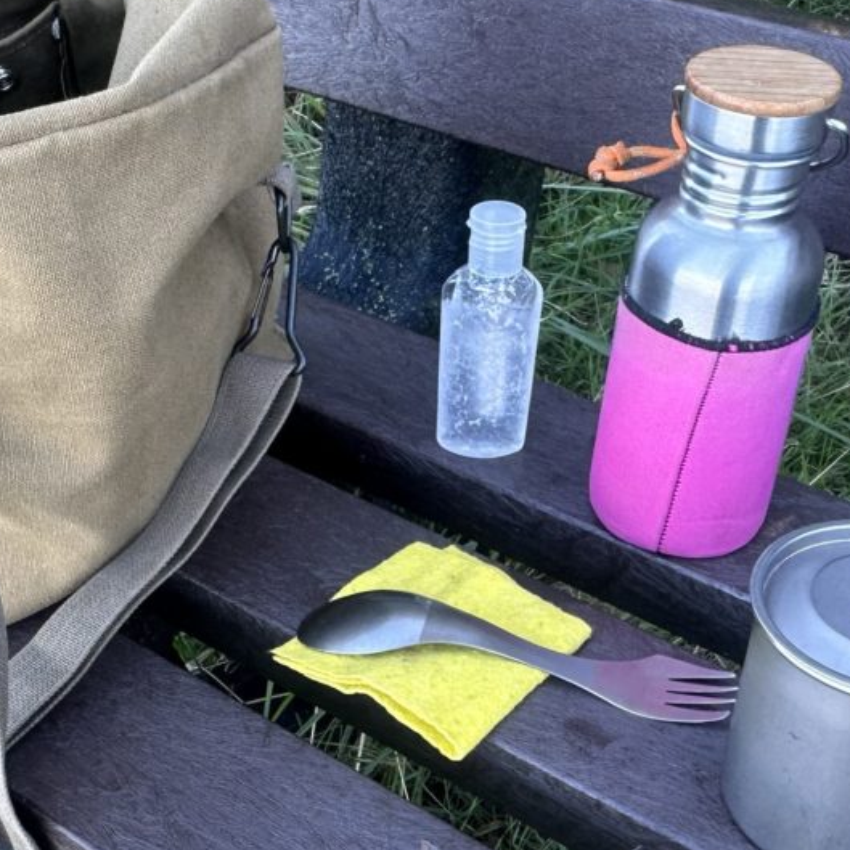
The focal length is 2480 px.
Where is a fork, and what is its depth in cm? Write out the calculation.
Location: (469, 630)
Edges: (314, 611), (731, 699)
Apparent span = √((731 - 314)² + (699 - 611)²) = 426 px
True span ≈ 16.4 cm
Distance = focal length · true span / apparent span = 2480 · 16.4 / 426 = 95.5 cm
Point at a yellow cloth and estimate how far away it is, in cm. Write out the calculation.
Location: (439, 670)
Edges: (278, 661), (587, 624)
Apparent span = √((587 - 278)² + (661 - 624)²) = 311 px
True span ≈ 12.0 cm
Distance = focal length · true span / apparent span = 2480 · 12.0 / 311 = 95.7 cm
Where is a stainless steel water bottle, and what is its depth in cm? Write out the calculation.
Location: (717, 307)
Edges: (662, 548), (776, 50)
Apparent span = √((776 - 662)² + (548 - 50)²) = 511 px
True span ≈ 19.1 cm
Distance = focal length · true span / apparent span = 2480 · 19.1 / 511 = 92.7 cm
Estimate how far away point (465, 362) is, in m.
1.082
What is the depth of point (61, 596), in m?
0.968
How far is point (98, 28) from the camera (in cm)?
109.0
